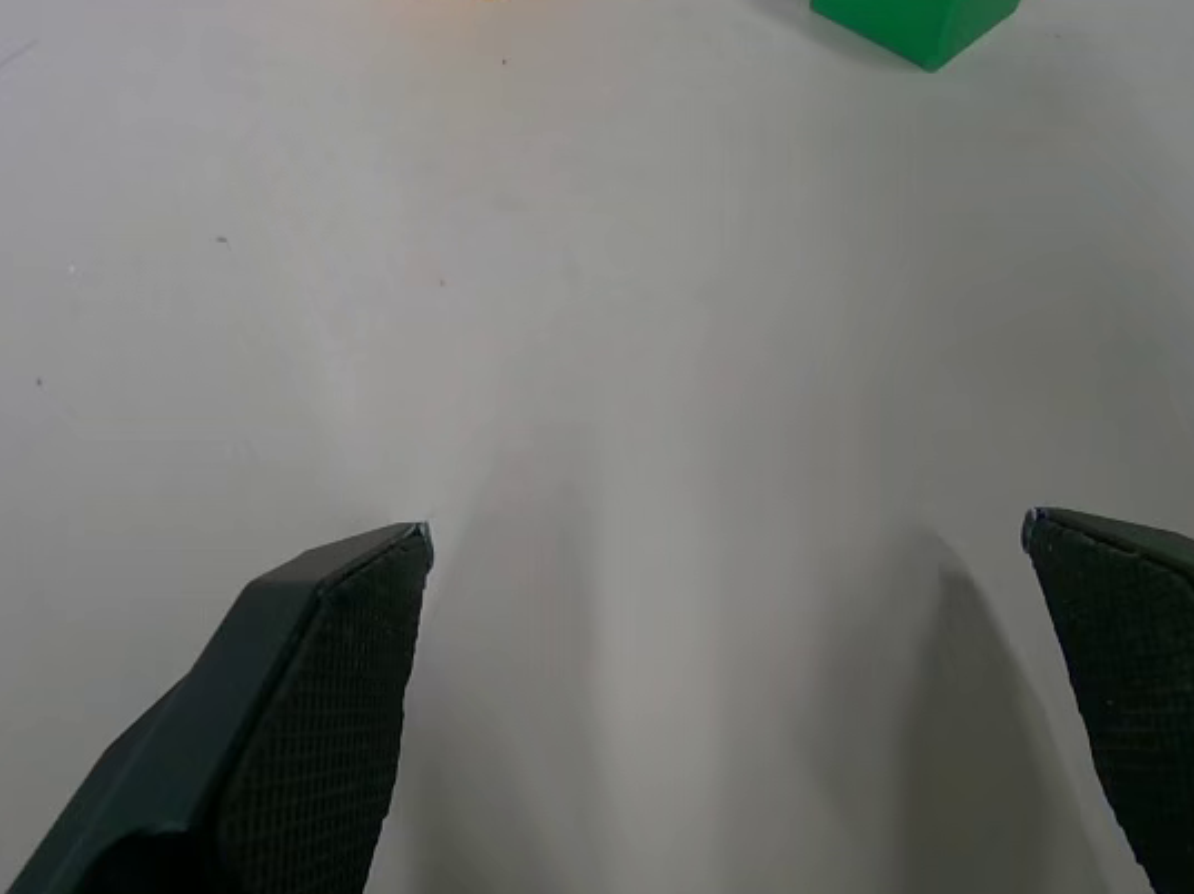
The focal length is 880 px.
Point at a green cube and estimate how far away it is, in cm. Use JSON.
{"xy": [921, 1], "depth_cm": 15.9}
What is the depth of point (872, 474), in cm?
11.9
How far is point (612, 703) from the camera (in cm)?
10.3
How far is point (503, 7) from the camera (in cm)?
18.1
